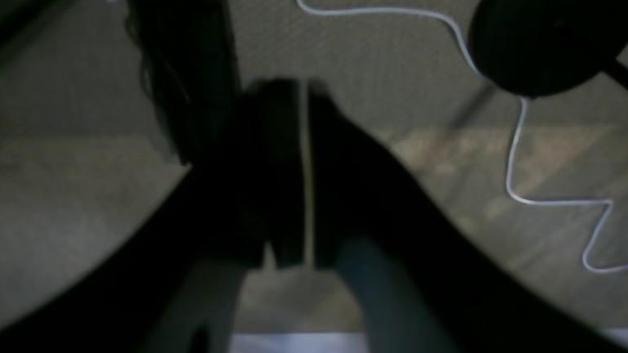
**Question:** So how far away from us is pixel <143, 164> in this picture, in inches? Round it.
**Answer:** 28 inches

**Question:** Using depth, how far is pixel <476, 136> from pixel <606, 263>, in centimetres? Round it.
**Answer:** 45 centimetres

